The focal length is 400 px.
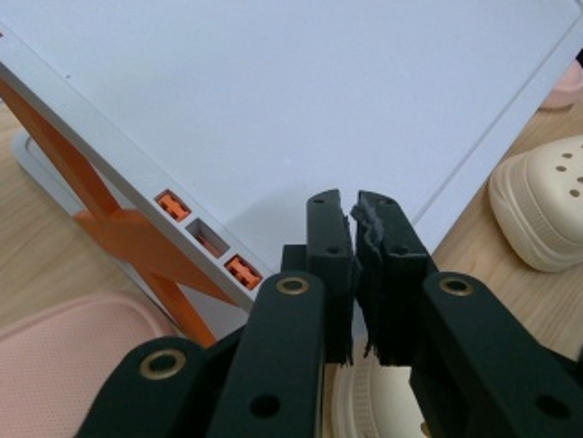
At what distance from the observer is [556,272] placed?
326 mm

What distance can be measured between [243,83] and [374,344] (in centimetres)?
9.6

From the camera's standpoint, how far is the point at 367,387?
252 mm

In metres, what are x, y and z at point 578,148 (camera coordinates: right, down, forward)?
(0.235, -0.058, 0.311)

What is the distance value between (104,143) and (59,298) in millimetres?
185

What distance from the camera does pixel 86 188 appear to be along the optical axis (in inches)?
6.32

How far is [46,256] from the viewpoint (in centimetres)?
26.7

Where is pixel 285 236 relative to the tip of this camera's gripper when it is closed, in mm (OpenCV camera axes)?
(-17, 3, 2)

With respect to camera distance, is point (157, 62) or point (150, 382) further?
point (157, 62)

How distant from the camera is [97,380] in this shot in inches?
9.32

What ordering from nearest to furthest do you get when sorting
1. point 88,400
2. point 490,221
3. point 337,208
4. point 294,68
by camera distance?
point 337,208
point 294,68
point 88,400
point 490,221

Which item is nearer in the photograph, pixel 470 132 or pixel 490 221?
pixel 470 132

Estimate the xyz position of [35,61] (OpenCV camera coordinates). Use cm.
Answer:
(-7.8, -4.8, 12.3)

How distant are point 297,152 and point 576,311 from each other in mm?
312

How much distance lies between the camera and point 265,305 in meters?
0.066

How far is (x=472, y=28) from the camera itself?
174 mm

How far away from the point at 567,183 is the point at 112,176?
312 millimetres

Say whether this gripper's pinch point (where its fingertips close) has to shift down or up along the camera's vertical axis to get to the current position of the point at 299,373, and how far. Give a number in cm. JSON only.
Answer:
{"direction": "down", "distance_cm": 1.9}

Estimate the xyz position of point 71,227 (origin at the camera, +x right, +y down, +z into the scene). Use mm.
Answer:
(-151, 6, 278)

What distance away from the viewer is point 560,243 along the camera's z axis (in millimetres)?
287

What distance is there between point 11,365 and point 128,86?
0.649 ft

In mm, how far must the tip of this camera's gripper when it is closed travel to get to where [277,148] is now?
35

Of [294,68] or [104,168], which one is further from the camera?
[294,68]

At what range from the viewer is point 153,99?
126mm

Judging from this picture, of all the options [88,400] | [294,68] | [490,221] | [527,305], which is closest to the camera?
[294,68]

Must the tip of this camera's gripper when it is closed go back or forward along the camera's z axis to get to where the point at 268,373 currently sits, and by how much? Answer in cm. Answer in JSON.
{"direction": "back", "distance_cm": 5.8}

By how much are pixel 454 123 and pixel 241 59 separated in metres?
0.081
